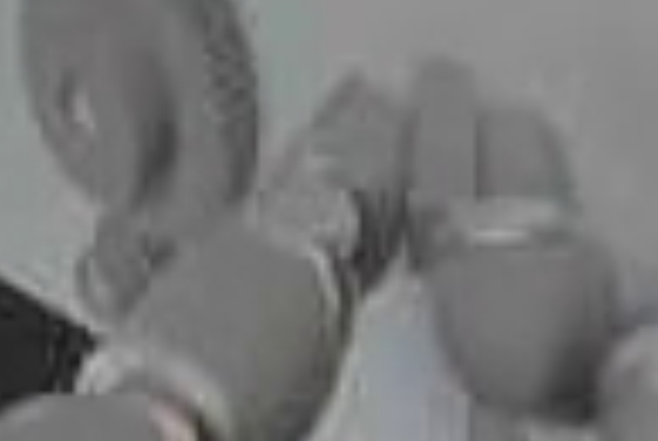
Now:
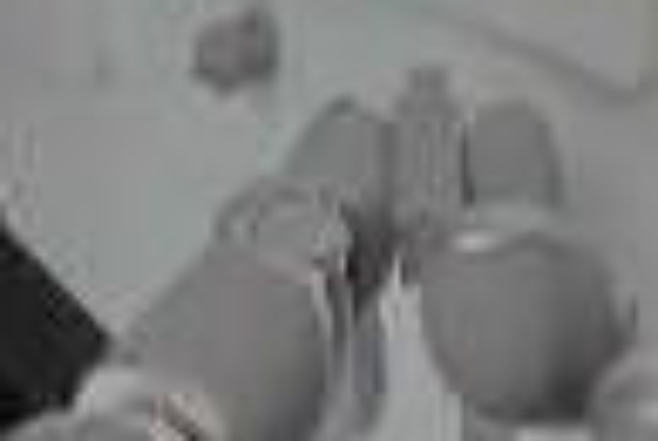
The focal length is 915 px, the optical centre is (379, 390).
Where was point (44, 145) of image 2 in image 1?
out of view
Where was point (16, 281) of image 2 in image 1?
out of view
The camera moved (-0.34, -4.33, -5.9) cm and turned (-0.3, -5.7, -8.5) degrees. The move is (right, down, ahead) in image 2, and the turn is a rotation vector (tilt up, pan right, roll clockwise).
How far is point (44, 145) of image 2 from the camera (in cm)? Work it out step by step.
Match in image 1: out of view, so can't triangulate
Depth by eye ≈ 32.4 cm
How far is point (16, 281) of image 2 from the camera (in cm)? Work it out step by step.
Match in image 1: out of view, so can't triangulate
Depth by eye ≈ 43.7 cm
